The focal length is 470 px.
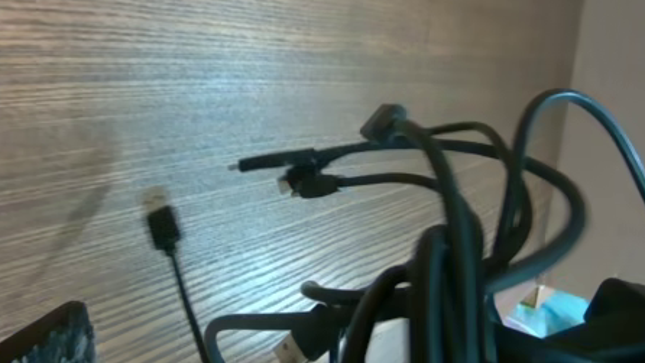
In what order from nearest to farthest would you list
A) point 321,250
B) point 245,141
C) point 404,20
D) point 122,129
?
point 122,129
point 245,141
point 321,250
point 404,20

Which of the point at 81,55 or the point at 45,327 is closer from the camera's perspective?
the point at 45,327

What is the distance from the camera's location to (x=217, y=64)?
0.256m

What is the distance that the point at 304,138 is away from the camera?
325mm

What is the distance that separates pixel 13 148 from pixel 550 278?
88.6 centimetres

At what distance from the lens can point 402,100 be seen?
0.413 m

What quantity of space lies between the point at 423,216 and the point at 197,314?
0.893 ft

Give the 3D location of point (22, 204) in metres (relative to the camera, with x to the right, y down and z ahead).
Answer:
(-0.131, 0.010, 0.191)

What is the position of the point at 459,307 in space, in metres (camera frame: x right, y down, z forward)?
(0.024, 0.022, 0.087)

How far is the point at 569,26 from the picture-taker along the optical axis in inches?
28.36

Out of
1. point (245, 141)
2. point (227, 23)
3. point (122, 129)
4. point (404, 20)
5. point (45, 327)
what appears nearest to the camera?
point (45, 327)

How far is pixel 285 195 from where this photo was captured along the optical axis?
0.322 m

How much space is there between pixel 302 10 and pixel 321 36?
0.025m

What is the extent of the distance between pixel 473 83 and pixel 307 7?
27.1 cm

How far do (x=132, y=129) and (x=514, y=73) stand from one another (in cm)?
50.3

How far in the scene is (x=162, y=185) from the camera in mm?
244

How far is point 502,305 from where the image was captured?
29.66 inches

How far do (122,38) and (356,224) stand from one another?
245 mm

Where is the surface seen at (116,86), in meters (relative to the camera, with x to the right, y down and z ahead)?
(-0.099, -0.046, 0.213)

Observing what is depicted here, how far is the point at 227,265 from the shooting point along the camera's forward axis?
0.293 m

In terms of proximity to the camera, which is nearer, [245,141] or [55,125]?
[55,125]

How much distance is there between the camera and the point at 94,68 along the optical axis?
0.666 ft
